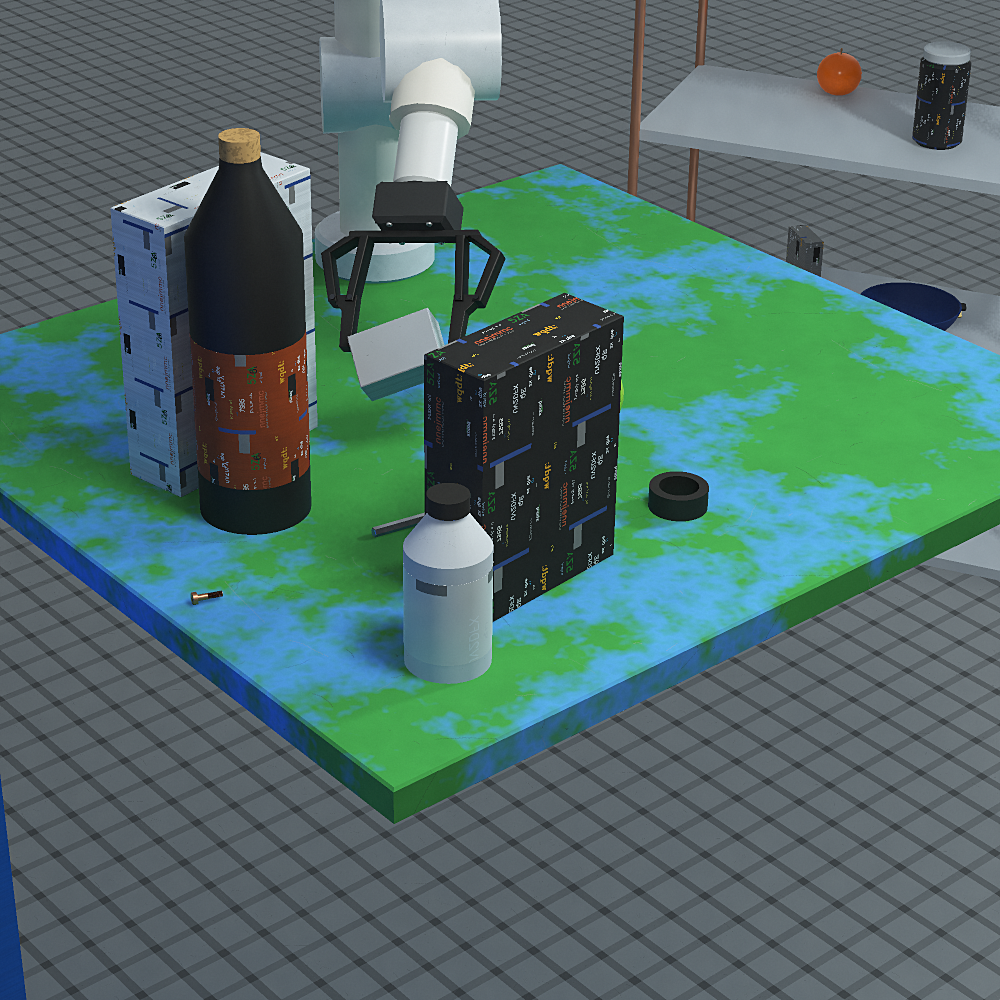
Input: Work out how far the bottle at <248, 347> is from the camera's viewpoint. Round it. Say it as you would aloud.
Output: one hundred seventy centimetres
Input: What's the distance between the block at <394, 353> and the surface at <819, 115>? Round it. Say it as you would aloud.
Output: one hundred eighty centimetres
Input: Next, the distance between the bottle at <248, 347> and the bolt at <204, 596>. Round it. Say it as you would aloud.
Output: nineteen centimetres
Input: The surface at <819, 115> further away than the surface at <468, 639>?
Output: yes
